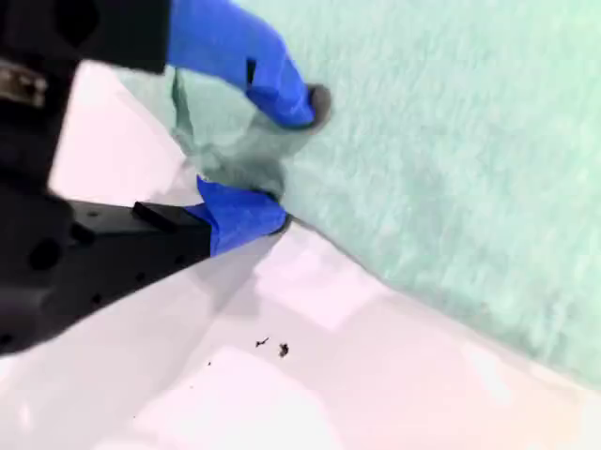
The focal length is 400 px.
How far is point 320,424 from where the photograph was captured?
123mm

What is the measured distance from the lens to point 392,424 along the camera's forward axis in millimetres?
118

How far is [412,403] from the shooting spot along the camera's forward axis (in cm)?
11.8

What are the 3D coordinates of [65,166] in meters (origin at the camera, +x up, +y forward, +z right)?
(0.023, 0.171, -0.106)

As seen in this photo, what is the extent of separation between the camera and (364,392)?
12.2 centimetres

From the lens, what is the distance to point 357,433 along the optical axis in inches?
4.69

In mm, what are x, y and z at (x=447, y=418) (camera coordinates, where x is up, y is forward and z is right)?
(-62, 115, 35)

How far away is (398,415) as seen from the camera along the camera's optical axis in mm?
118

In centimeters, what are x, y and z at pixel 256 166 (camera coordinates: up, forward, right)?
(1.9, 13.8, -2.2)

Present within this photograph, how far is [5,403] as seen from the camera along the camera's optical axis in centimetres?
15.3

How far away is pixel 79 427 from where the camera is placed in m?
0.143

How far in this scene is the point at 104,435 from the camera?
0.140 m
